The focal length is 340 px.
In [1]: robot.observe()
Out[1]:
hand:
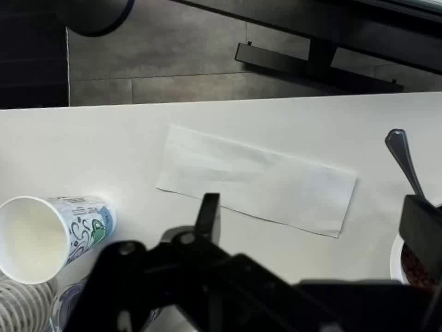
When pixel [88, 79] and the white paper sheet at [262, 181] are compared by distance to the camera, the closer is the white paper sheet at [262, 181].
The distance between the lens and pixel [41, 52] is 141.1 cm.
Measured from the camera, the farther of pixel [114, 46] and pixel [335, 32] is pixel [114, 46].
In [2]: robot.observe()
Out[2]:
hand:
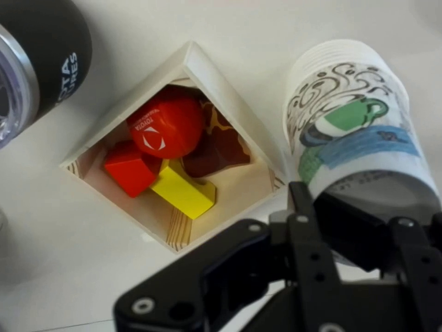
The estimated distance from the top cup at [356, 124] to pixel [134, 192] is 21.6 cm.
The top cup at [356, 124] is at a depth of 15.8 cm.
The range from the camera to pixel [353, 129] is 15.6 cm.
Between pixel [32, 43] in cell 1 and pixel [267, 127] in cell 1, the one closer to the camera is pixel [267, 127] in cell 1.
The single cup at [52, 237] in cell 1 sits 41.8 cm from the camera.
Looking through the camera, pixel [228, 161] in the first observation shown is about 40.9 cm away.
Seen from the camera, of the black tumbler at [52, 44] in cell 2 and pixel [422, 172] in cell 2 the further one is the black tumbler at [52, 44] in cell 2.
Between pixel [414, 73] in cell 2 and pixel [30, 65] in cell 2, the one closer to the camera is pixel [30, 65] in cell 2.
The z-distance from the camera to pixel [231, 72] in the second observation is 29.1 cm.
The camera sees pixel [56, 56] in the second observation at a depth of 20.9 cm.
